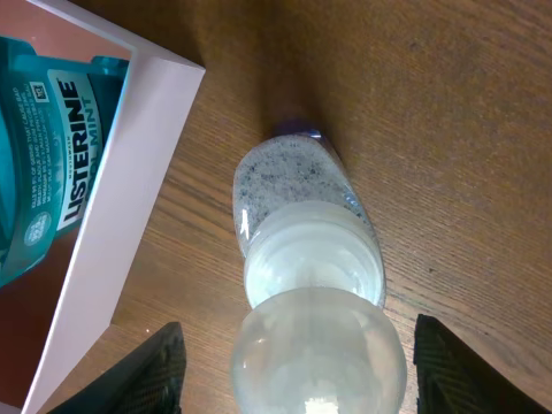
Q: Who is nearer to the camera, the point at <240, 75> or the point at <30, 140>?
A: point at <30, 140>
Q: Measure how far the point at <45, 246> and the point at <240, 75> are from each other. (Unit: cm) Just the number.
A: 13.4
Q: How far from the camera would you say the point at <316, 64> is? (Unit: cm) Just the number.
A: 20.8
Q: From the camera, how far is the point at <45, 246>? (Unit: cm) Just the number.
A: 13.2
